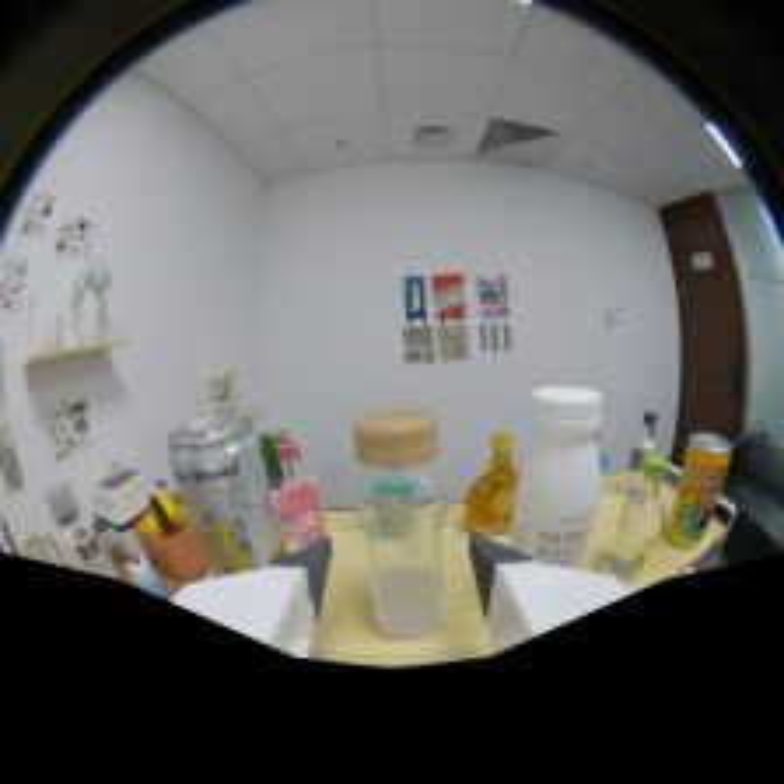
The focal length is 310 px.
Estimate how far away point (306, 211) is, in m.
1.799
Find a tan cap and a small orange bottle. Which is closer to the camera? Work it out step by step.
Tan cap: at (386, 435), depth: about 12.6 cm
Small orange bottle: at (491, 498), depth: about 24.7 cm
Depths: 12.6 < 24.7
Closer to the camera: tan cap
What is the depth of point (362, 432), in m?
0.131
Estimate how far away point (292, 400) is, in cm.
202.1
